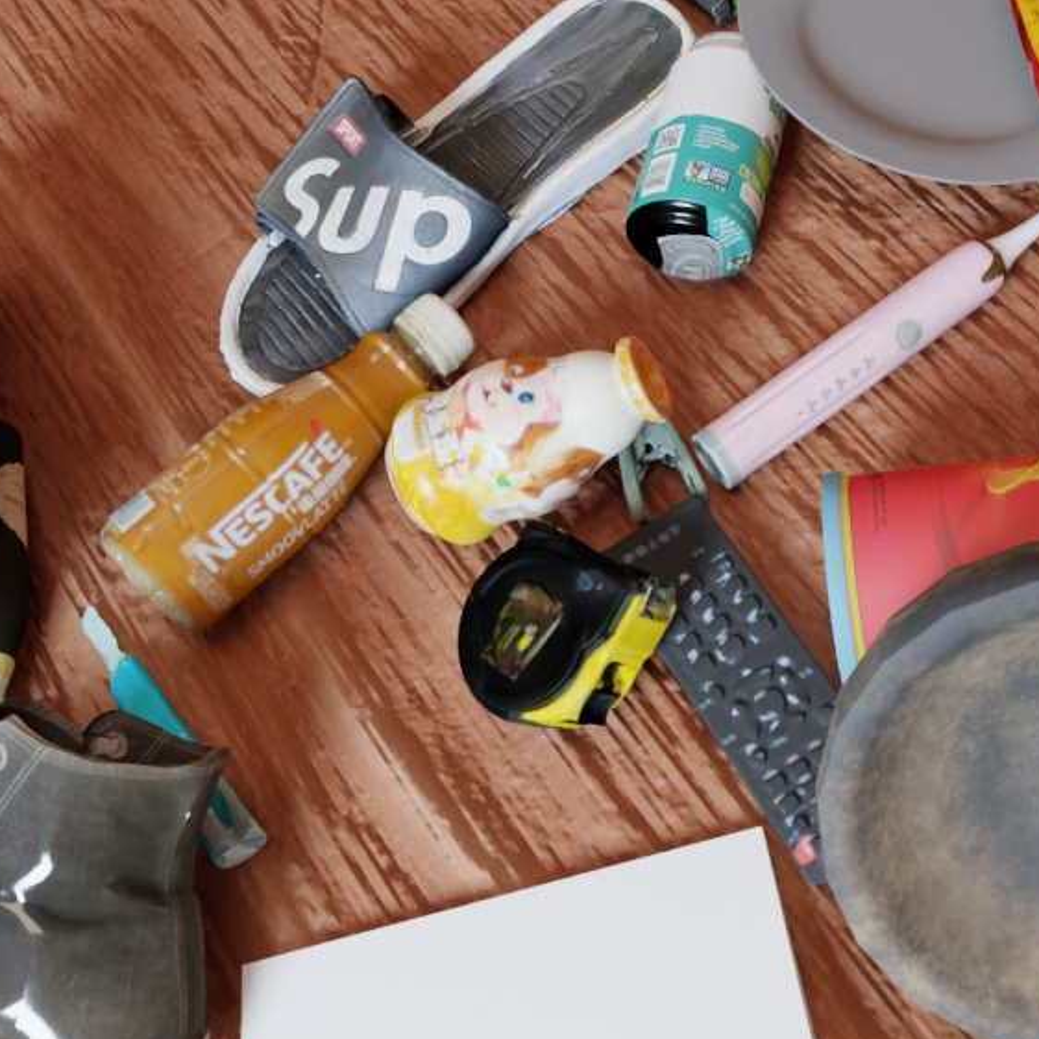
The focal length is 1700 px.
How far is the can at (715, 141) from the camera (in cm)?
72.5
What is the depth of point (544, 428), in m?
0.625
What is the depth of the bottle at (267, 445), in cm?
68.7
